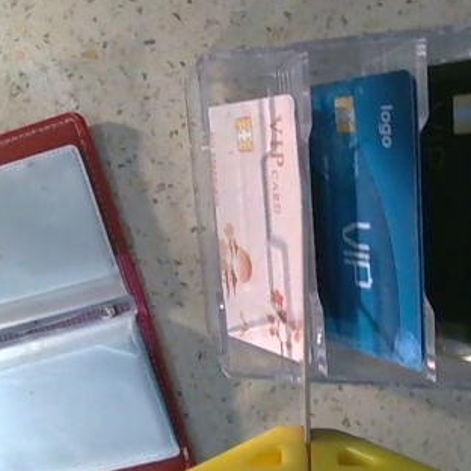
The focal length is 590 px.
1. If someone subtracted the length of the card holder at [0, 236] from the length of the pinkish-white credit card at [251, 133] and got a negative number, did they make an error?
no
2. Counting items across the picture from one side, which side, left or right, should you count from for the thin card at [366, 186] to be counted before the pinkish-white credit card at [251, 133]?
right
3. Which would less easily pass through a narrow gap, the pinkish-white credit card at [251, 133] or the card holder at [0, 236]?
the card holder
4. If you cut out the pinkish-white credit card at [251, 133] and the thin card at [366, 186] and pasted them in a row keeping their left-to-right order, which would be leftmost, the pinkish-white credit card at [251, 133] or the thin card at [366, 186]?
the pinkish-white credit card
